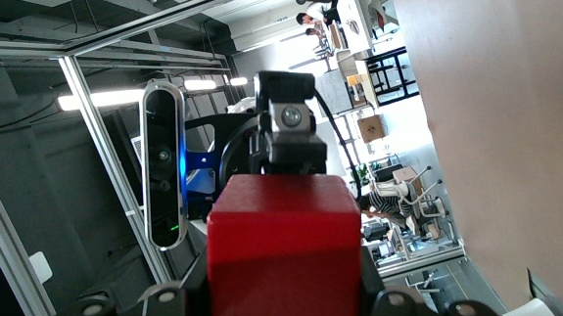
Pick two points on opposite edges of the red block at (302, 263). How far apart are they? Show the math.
True size ≈ 4.8 cm
Edges: (209, 263), (359, 263)
Size in the image = 359 − 209 = 150 px
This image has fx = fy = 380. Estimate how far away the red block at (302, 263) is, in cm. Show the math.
Distance from the camera = focal length × true size / size in the image = 380 × 4.8 / 150 = 12.2 cm
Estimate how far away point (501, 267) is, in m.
1.009
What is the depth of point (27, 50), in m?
1.192
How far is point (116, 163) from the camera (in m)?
1.439
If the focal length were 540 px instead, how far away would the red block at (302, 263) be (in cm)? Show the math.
Distance from the camera = focal length × true size / size in the image = 540 × 4.8 / 150 = 17.3 cm
